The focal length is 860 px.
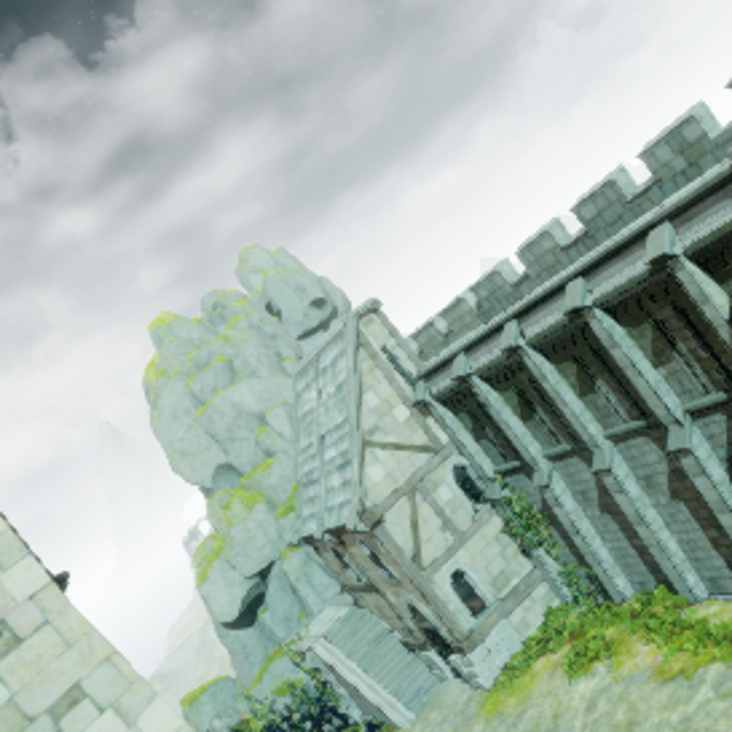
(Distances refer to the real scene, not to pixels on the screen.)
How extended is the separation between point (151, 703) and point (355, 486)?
20309 millimetres

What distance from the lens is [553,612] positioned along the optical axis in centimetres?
3021

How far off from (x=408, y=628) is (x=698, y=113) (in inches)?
888

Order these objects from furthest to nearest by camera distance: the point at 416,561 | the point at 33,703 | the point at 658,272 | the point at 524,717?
the point at 416,561 → the point at 524,717 → the point at 658,272 → the point at 33,703

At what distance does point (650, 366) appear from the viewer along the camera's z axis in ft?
69.0

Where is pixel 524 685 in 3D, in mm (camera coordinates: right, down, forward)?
(5341, 10488, 28090)

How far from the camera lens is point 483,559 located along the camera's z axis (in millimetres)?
31154

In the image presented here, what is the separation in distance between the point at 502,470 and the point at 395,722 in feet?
35.0

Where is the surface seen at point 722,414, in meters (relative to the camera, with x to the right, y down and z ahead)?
(8.77, 1.19, 19.96)

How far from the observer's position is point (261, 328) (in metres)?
55.1

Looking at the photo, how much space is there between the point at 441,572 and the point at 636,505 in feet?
29.1

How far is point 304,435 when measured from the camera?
124 ft

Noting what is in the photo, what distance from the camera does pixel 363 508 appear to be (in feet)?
99.6

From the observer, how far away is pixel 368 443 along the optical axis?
3096 centimetres

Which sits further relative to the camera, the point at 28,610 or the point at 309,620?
the point at 309,620

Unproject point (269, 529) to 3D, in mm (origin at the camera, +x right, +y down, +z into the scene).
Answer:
(-4465, 8111, 44278)

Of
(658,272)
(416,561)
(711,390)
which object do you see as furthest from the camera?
(416,561)

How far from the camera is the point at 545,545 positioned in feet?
101

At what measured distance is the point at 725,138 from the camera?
19.6 meters

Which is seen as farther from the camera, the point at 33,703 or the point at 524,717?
the point at 524,717

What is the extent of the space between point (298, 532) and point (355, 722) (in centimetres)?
801

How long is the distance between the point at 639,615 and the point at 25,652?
66.9 ft
